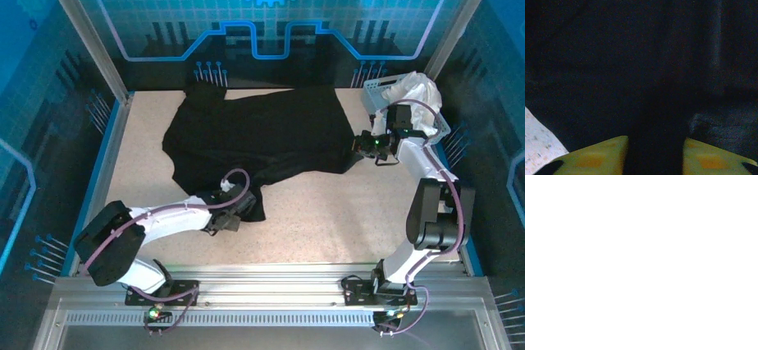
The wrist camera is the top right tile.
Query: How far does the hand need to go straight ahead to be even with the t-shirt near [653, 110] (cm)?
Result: Roughly 1.9 cm ahead of the tips.
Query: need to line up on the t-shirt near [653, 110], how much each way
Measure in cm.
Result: Shift it 0.1 cm to the right and 1.0 cm up.
